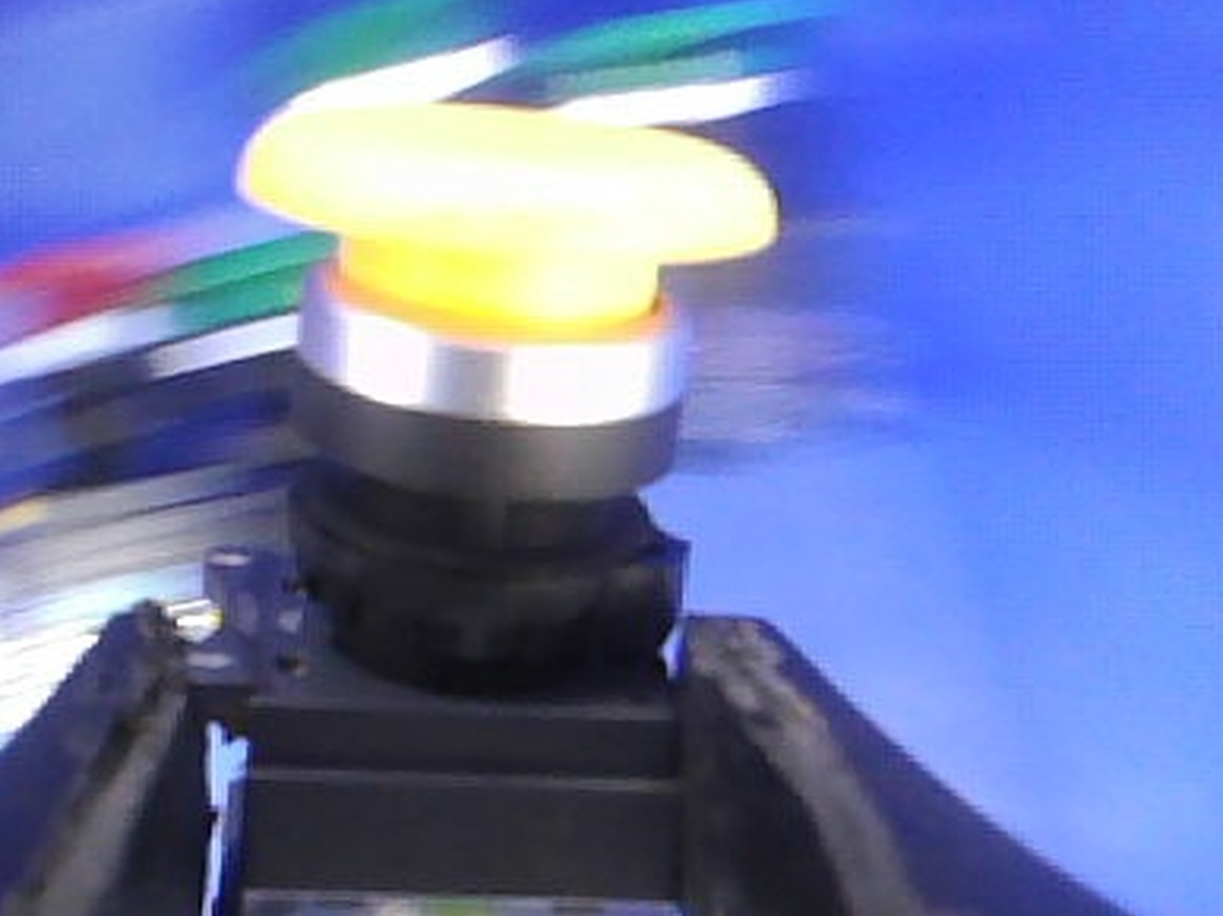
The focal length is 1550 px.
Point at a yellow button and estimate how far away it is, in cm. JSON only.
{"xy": [485, 219], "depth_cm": 11.0}
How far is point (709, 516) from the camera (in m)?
0.268
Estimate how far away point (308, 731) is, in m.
0.108
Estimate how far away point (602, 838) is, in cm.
11.1
